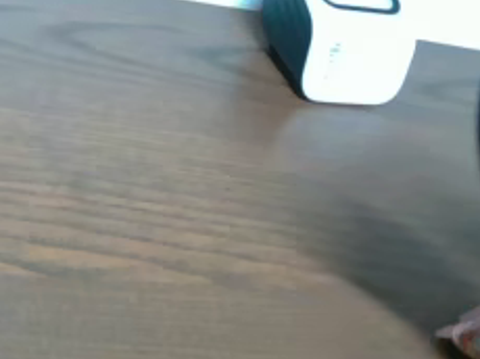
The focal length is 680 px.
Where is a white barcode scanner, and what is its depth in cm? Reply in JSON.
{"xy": [332, 11], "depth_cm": 46.6}
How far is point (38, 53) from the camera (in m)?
0.468
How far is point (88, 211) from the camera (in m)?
0.360
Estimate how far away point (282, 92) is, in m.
0.506
